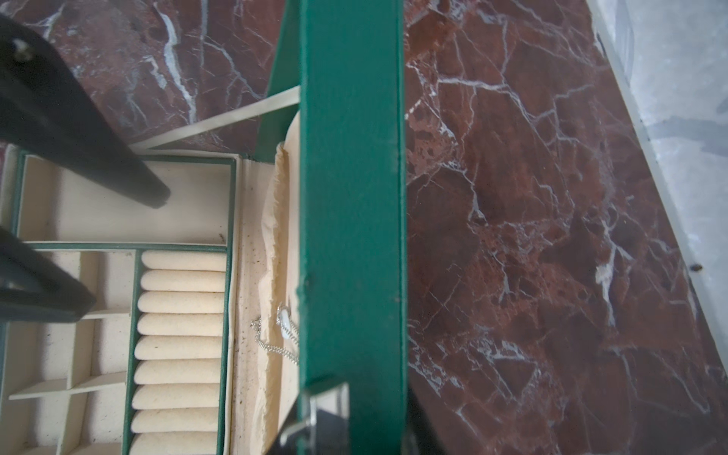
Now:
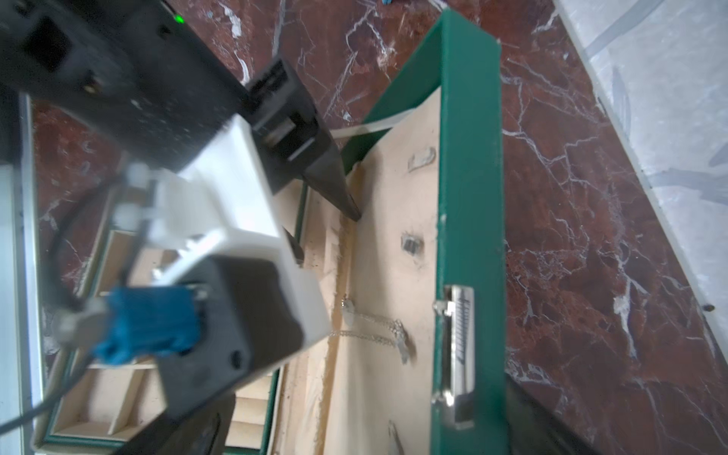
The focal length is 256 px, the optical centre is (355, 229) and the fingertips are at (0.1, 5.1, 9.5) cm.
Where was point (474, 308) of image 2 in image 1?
[348, 401]
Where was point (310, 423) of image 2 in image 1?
[259, 433]
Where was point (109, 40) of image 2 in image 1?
out of view
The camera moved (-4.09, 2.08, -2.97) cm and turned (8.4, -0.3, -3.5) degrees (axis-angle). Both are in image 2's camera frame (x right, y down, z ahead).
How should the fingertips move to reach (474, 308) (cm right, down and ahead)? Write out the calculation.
Same point in image 1: (348, 401)
Lens distortion: small
Without the rotation = (348, 401) rotated by (-8.4, 0.3, 3.5) degrees = (336, 461)
Shift in y = 461 - 308 = 153 px
Pixels from centre = 461 - 229 = 232 px
Depth = (focal length · move down - pixels from centre · move ahead) / shift = (256 · 2.08 - 232 · (-2.97)) / 153 = (532.48 - (-689.04)) / 153 = 1221.52 / 153 = 8.0 cm
Right of the camera ≈ 3.7 cm
Down from the camera ≈ 2.3 cm
From the fingertips = (right, down, depth) - fingertips = (3.7, 2.3, 8.0) - (0.1, 5.1, 9.5) = (3.6, -2.8, -1.5) cm
Between the fingers? no
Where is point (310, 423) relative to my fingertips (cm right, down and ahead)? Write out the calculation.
Same point in image 1: (259, 433)
Lens distortion: small
Without the rotation = (259, 433) rotated by (-8.4, 0.3, 3.5) degrees = (232, 495)
Shift in x = 232 - 310 = -78 px
Pixels from centre = 232 - 355 = -123 px
Depth = (focal length · move right - pixels from centre · move ahead) / shift = (256 · (-4.09) - (-123) · (-2.97)) / (-78) = (-1047.04 - 365.31) / (-78) = -1412.35 / (-78) = 18.1 cm
Right of the camera ≈ -3.2 cm
Down from the camera ≈ 12.8 cm
From the fingertips = (right, down, depth) - fingertips = (-3.2, 12.8, 18.1) - (0.1, 5.1, 9.5) = (-3.3, 7.7, 8.6) cm
Between the fingers? no
